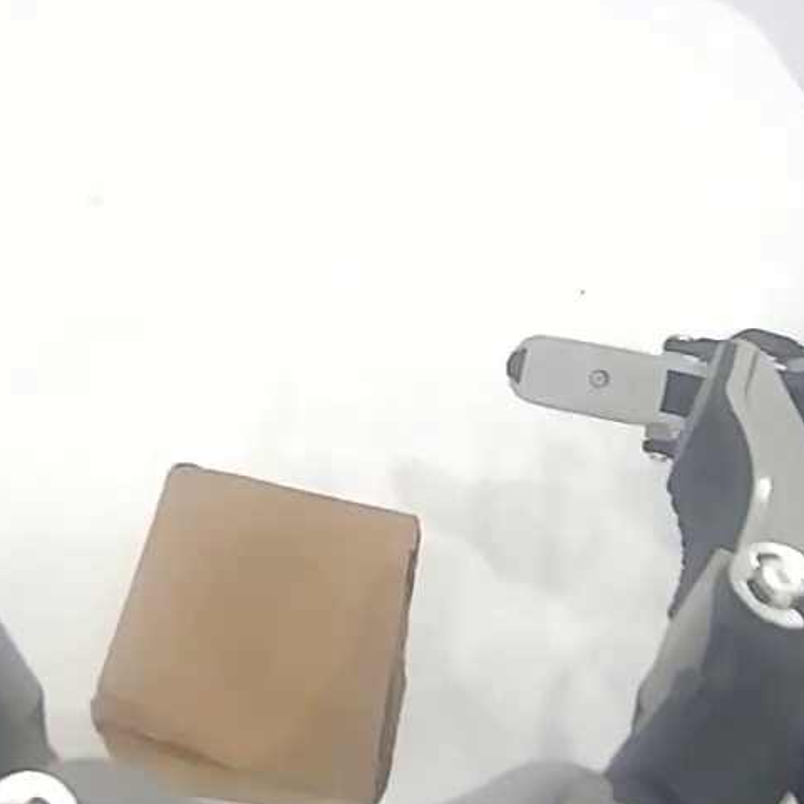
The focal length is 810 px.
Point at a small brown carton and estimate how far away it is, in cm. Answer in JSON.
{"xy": [257, 652], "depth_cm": 22.5}
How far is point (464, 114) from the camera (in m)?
0.483
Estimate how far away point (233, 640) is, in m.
0.226
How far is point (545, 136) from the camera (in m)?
0.484
